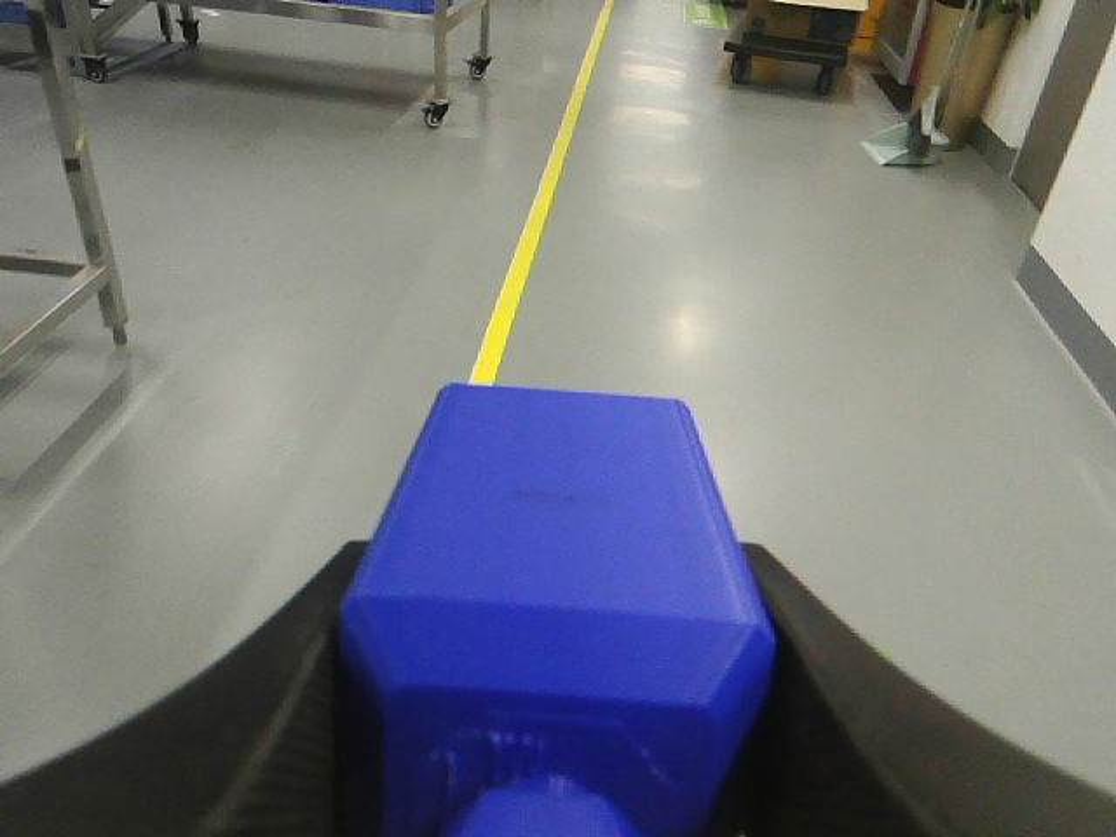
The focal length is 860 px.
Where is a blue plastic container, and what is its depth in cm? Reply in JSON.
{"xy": [555, 576], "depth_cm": 10.4}
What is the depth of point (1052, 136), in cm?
302.4
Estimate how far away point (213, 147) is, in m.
3.02
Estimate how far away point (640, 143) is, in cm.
338.9
